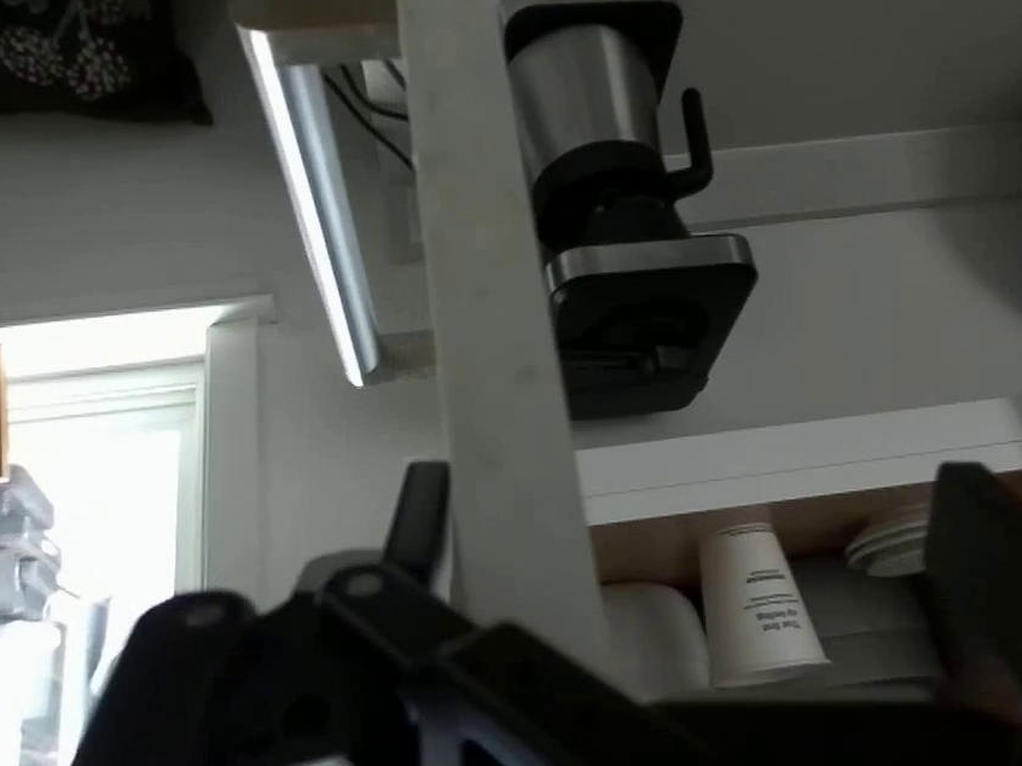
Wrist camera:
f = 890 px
Say the depth of the brown bottom shelf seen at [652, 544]. Tell me briefly.

Roughly 24 inches from the viewpoint.

Say the depth of the cup. Tell me briefly.

Roughly 22 inches from the viewpoint.

check: width of the cup < 1.8 inches?

No

How much does the cup measure along its longest side? Tell me briefly.

4 inches.

